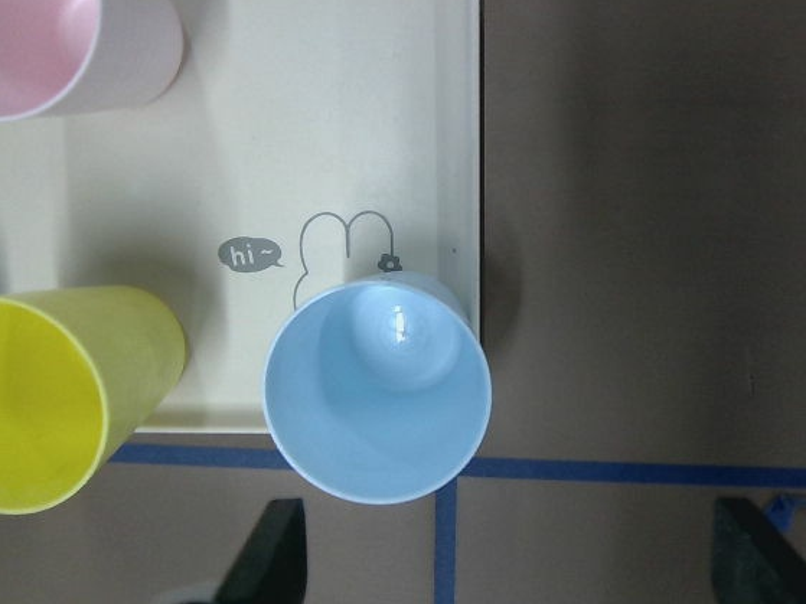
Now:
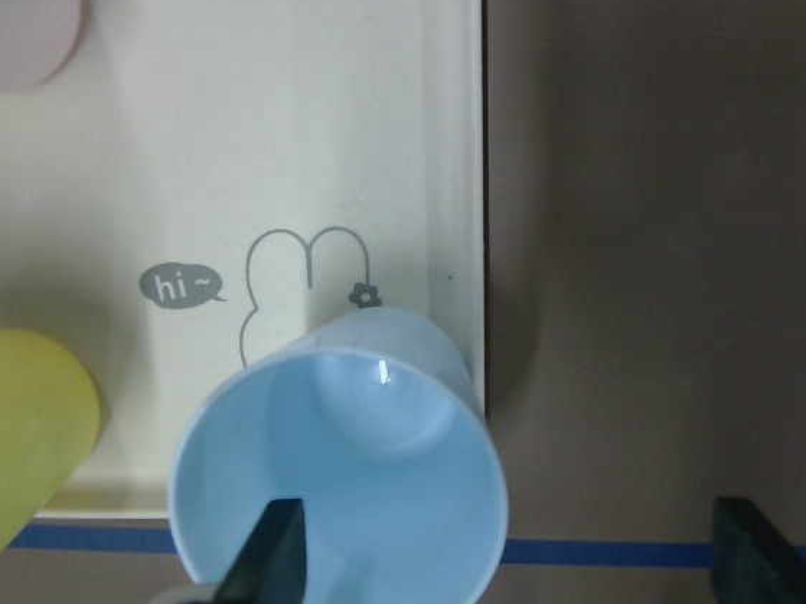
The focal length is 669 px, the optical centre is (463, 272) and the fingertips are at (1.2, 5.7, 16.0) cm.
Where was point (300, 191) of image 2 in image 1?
[342, 183]
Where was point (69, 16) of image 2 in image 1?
[175, 52]
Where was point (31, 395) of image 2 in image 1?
[144, 330]
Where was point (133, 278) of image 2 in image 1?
[213, 249]
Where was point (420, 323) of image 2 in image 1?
[432, 281]
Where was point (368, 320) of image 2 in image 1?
[393, 276]
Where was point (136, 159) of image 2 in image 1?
[219, 159]
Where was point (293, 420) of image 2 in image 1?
[337, 353]
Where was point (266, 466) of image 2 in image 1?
[319, 382]
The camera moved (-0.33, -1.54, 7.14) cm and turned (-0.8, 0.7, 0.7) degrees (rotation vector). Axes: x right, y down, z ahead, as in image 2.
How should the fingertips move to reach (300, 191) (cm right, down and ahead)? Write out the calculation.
Same point in image 1: (342, 183)
Lens distortion: small
Corrected for the turn = (342, 183) rotated by (0.8, -0.7, -0.7) degrees = (332, 175)
Shift in x = 332 - 300 = 32 px
Pixels from centre = 332 - 463 = -131 px
Depth = (focal length × move right - pixels from centre × move ahead) / shift = (669 × (-0.33) - (-131) × 7.14) / 32 = (-220.77 - (-935.34)) / 32 = 714.57 / 32 = 22.3 cm
Right of the camera = (x - centre x) × depth / focal length = (300 - 463) × 22.3 / 669 = -5.4 cm
Down from the camera = (y - centre y) × depth / focal length = (191 - 272) × 22.3 / 669 = -2.7 cm
From the fingertips = (right, down, depth) - fingertips = (-5.4, -2.7, 22.3) - (1.2, 5.7, 16.0) = (-6.6, -8.4, 6.3) cm
Between the fingers? no
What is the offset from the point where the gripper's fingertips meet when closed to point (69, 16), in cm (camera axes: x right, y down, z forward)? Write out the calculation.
Same point in image 1: (175, 52)
Lens distortion: small
Corrected for the turn = (175, 52) rotated by (0.8, -0.7, -0.7) degrees = (161, 44)
Shift in x = 161 - 69 = 92 px
Pixels from centre = 161 - 463 = -302 px
Depth = (focal length × move right - pixels from centre × move ahead) / shift = (669 × (-0.33) - (-302) × 7.14) / 92 = (-220.77 - (-2156.28)) / 92 = 1935.51 / 92 = 21.0 cm
Right of the camera = (x - centre x) × depth / focal length = (69 - 463) × 21.0 / 669 = -12.4 cm
Down from the camera = (y - centre y) × depth / focal length = (16 - 272) × 21.0 / 669 = -8.0 cm
From the fingertips = (right, down, depth) - fingertips = (-12.4, -8.0, 21.0) - (1.2, 5.7, 16.0) = (-13.6, -13.7, 5.0) cm
Between the fingers? no
